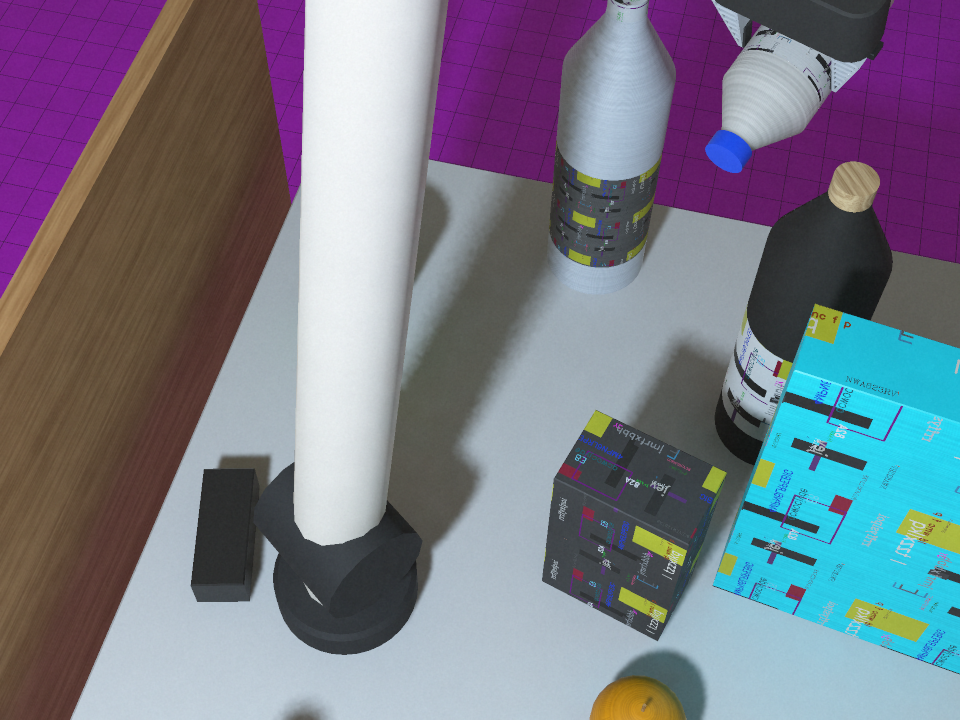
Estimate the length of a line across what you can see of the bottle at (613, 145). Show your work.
Physical size ≈ 8.6 cm
Edge pixels: (556, 141), (662, 150)
Apparent size = √((662 − 556)² + (150 − 141)²) = 106 px
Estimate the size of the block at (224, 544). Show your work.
Physical size ≈ 10.4 cm
Edge pixels: (219, 601), (231, 469)
Apparent size = √((231 − 219)² + (601 − 469)²) = 133 px
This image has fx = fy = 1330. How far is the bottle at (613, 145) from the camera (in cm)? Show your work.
Depth = focal length × physical size / apparent size = 1330 × 8.6 / 106 = 107.9 cm
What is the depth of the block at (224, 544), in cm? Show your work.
Depth = focal length × physical size / apparent size = 1330 × 10.4 / 133 = 104.0 cm
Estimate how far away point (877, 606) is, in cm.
97.1
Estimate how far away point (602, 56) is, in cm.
99.1
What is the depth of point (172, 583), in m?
1.042
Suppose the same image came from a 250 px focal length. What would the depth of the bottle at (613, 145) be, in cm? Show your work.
Depth = focal length × physical size / apparent size = 250 × 8.6 / 106 = 20.3 cm
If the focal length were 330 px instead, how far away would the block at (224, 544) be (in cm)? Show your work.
Depth = focal length × physical size / apparent size = 330 × 10.4 / 133 = 25.8 cm
